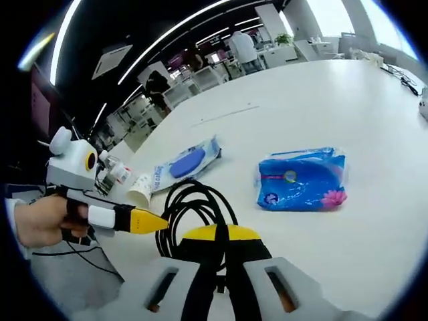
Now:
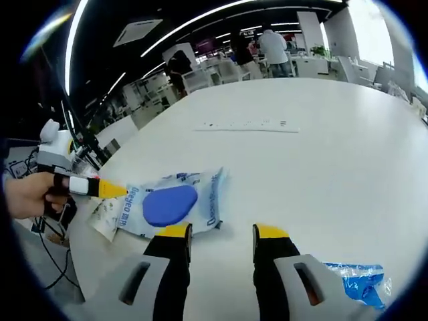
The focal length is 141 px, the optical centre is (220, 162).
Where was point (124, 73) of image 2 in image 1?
[105, 103]
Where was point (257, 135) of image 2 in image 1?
[233, 115]
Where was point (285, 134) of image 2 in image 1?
[250, 109]
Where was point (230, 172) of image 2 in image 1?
[221, 136]
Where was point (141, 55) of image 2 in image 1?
[118, 83]
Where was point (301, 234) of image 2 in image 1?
[267, 146]
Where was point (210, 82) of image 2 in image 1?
[189, 94]
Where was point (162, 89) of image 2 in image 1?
[145, 111]
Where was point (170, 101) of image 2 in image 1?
[155, 121]
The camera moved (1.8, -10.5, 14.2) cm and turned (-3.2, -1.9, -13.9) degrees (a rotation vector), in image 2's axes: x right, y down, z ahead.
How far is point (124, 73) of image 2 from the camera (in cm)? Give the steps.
Same point in image 1: (105, 103)
Lens distortion: too large to triangulate
Depth ~ 367.1 cm
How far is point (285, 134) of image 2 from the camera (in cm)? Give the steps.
Same point in image 1: (250, 109)
Lens distortion: too large to triangulate
Depth ~ 26.5 cm
